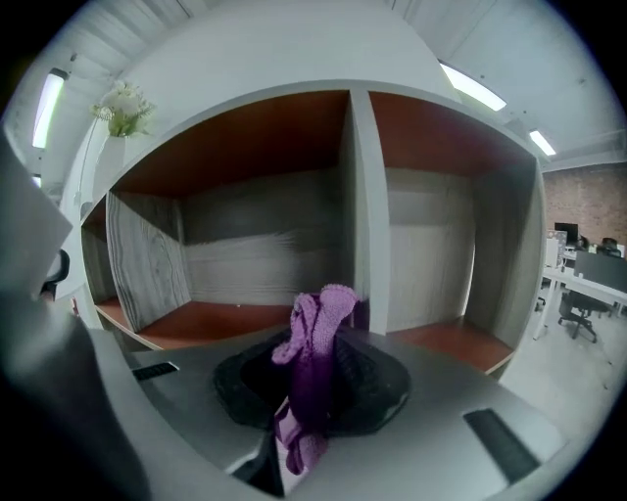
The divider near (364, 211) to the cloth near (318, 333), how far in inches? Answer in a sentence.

The 3D distance between the divider near (364, 211) and the cloth near (318, 333) comes to 3.1 in.

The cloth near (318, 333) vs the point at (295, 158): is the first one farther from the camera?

no

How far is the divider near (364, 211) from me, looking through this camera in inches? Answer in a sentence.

The estimated depth of the divider near (364, 211) from the camera is 3.2 in.

